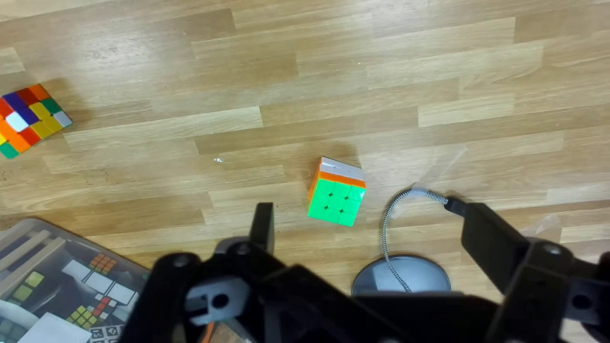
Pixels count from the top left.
[request] The point at x=244, y=174 or the point at x=424, y=55: which one is farther away from the camera? Use a full sentence.
[reply] Between the point at x=244, y=174 and the point at x=424, y=55, the greater distance from the camera belongs to the point at x=244, y=174.
[request] The point at x=19, y=39 or the point at x=200, y=237: which one is farther away from the camera? Use a full sentence.
[reply] Between the point at x=19, y=39 and the point at x=200, y=237, the greater distance from the camera belongs to the point at x=200, y=237.
[request] What's the distance from my viewpoint to the point at x=286, y=244? Round it. Use a full sentence.
[reply] In this image, the depth of the point at x=286, y=244 is roughly 20 in.
[request] I want to know how far the point at x=574, y=162 is from the camera. Round it. Use a full sentence.
[reply] The depth of the point at x=574, y=162 is 17 in.
[request] How far is the point at x=371, y=191 from the point at x=244, y=174? Round it. Use a full sentence.
[reply] The real-world distance between the point at x=371, y=191 and the point at x=244, y=174 is approximately 7 in.
